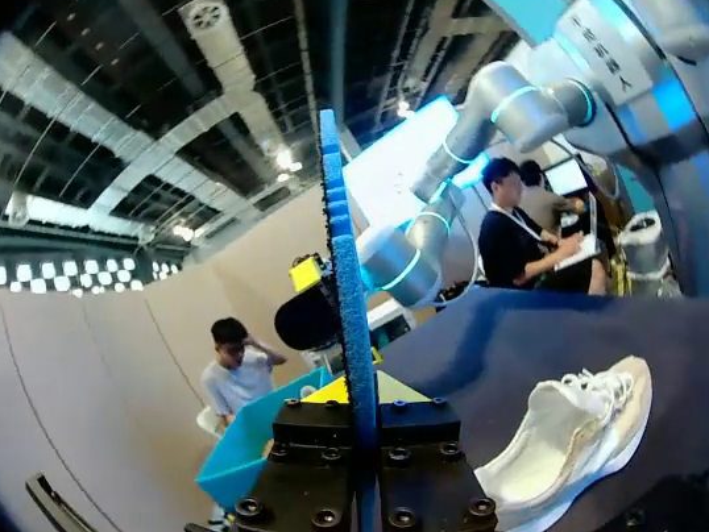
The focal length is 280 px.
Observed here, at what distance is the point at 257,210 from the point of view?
666.2 centimetres

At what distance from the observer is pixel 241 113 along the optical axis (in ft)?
12.968

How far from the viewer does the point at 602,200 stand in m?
1.731

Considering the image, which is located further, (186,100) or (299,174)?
(299,174)

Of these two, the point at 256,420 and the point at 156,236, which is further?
the point at 156,236

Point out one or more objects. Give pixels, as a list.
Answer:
- insole [343,286]
- sneaker [569,436]

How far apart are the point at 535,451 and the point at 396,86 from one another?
21.483ft

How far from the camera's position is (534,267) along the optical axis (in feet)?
3.885

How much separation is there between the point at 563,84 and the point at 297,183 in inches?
265.53

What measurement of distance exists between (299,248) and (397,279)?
6.814ft

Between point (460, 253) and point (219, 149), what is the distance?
4.933m

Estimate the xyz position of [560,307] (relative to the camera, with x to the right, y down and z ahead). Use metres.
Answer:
(0.502, 0.103, 0.540)

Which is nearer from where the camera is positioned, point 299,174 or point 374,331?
point 374,331

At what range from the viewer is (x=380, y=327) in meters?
1.891

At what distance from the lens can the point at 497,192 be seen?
134.7cm

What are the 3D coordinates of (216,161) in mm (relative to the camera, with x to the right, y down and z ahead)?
(-2881, -2156, 4995)

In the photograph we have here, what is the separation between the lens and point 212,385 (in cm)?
140.0

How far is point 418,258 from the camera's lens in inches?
20.42
